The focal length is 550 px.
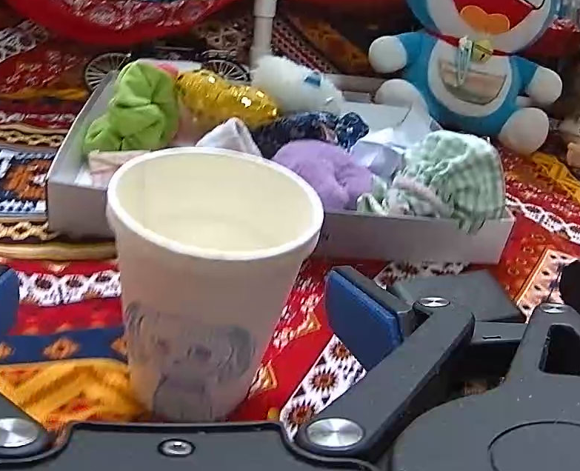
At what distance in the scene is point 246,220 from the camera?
0.23 m

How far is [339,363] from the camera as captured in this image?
0.27 meters

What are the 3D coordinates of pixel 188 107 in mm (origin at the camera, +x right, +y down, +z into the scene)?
(-74, -94, 396)

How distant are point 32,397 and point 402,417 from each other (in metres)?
0.19

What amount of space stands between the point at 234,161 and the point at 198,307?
70 mm

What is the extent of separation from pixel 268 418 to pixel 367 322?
0.12 metres

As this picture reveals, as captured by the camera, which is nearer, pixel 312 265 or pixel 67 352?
pixel 67 352

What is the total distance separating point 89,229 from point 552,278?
0.31 m

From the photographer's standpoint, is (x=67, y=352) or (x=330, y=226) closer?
(x=67, y=352)

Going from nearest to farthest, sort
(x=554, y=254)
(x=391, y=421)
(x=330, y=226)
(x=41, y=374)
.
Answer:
(x=391, y=421) → (x=41, y=374) → (x=330, y=226) → (x=554, y=254)

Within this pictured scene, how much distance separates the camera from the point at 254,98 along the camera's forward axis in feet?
1.26

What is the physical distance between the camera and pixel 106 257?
30.2cm

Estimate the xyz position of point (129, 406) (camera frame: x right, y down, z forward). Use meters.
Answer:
(-0.065, 0.074, 0.221)

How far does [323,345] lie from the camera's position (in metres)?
0.28

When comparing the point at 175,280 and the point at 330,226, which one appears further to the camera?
the point at 330,226

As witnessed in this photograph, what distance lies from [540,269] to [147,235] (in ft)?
0.99

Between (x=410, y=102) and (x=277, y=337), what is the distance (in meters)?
0.34

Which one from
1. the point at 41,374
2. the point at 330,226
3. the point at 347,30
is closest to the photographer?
the point at 41,374

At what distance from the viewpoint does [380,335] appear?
121 mm

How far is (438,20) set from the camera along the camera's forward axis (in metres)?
0.53

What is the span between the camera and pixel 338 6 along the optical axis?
595 mm

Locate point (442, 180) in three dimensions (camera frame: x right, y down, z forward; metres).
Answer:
(0.096, -0.031, 0.337)

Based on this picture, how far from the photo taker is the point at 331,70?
65.7cm
